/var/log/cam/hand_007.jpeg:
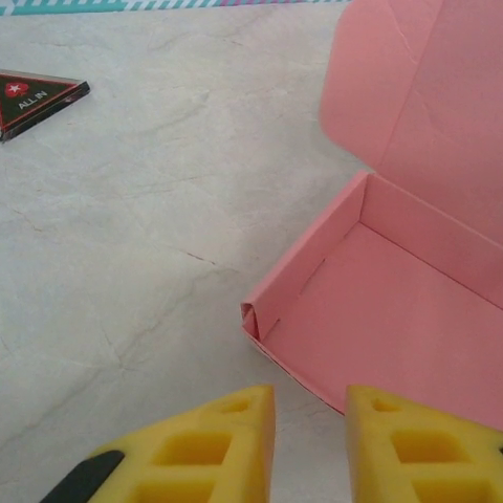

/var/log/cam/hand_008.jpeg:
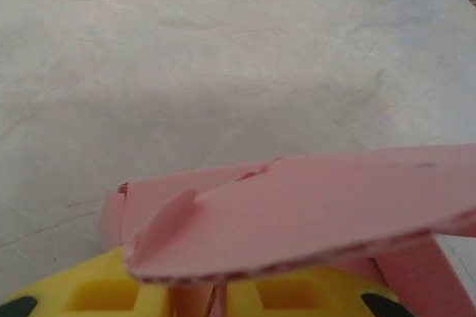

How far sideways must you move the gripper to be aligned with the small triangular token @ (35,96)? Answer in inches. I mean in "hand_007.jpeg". left by 7 in
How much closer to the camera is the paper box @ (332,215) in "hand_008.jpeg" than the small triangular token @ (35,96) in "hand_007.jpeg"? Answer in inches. 9 in
